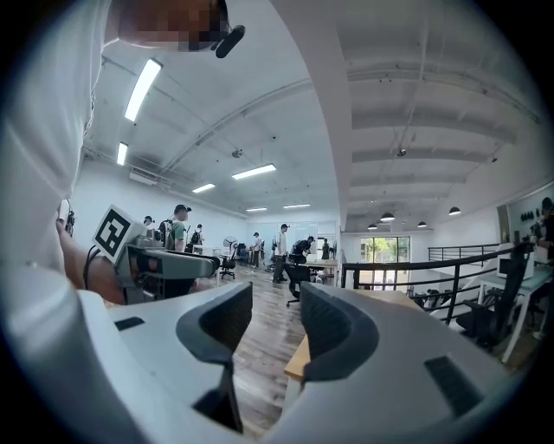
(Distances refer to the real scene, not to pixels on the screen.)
What is the Euclidean distance between the spot at pixel (300, 167) and the spot at pixel (299, 115)? Reply in plain English.
Roughly 1.89 meters.
The spot at pixel (352, 269) — depth? Reply in plain English.
The camera is 1.35 meters from the spot at pixel (352, 269).
What's the straight distance from the spot at pixel (385, 291) over to the spot at pixel (352, 269)? Reply in plain English.
roughly 0.44 meters
Which one is deeper in the image, the spot at pixel (234, 138) or the spot at pixel (299, 115)? Reply in plain English.
Probably the spot at pixel (234, 138).
Camera distance of the spot at pixel (385, 291)? Reply in plain English.
Estimated at 1.00 meters.
I'd like to know which is nearer the camera: the spot at pixel (287, 127) or the spot at pixel (300, 167). Reply in plain English.
The spot at pixel (287, 127), by the look of it.
If I'm looking through this camera, how far away is the spot at pixel (253, 145)? Reply in plain English.
Depth: 3.06 meters.
Say how far the spot at pixel (234, 138) is from the spot at pixel (287, 127). Reply in plain English.
Somewhere around 1.32 meters.
